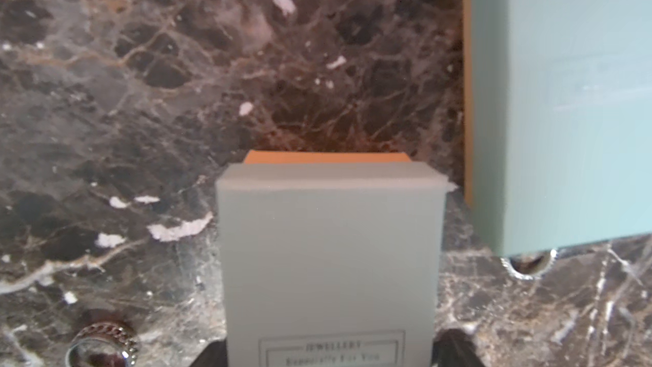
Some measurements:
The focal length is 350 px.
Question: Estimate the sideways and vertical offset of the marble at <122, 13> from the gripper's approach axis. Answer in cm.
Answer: left: 5.7 centimeters / up: 7.9 centimeters

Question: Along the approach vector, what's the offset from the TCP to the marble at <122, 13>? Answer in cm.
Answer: about 3.4 centimeters

